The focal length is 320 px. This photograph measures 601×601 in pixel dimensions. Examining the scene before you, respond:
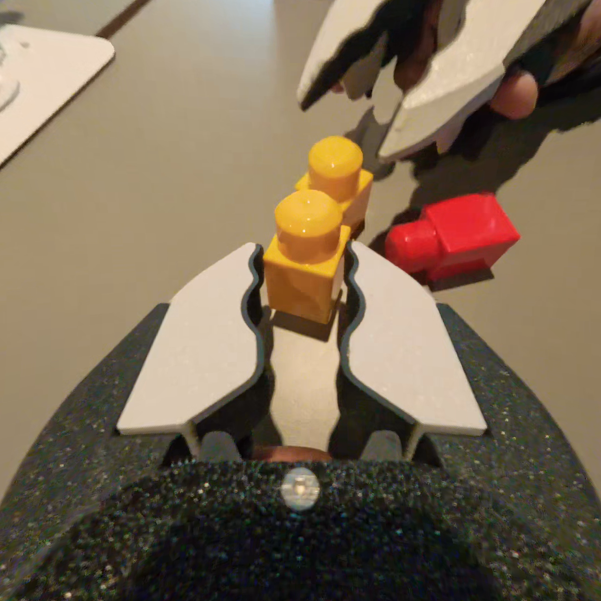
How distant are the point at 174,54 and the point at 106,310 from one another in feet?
0.85

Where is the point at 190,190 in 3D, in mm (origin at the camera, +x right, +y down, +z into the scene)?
(-76, -77, 215)

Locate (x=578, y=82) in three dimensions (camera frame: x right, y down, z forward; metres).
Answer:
(0.215, -0.169, 0.229)

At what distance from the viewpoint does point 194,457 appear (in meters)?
0.07

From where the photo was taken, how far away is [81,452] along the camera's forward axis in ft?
0.20

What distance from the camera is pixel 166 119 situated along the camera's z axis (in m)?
0.25

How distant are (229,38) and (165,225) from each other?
0.738 ft

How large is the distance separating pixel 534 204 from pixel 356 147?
0.13 m

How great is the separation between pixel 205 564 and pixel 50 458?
36 mm

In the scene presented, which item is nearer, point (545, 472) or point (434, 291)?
point (545, 472)

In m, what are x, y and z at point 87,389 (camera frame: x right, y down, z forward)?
(-0.046, 0.019, 0.071)

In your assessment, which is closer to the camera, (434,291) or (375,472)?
(375,472)

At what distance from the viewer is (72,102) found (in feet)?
0.85

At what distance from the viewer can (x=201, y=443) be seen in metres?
0.07

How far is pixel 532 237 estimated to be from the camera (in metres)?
0.19

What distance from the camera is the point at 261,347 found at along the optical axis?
8.1cm

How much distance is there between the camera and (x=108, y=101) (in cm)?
25.8

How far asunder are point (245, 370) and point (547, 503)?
6.0cm

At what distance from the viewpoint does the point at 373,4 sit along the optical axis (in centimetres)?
13.2

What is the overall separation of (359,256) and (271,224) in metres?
0.10
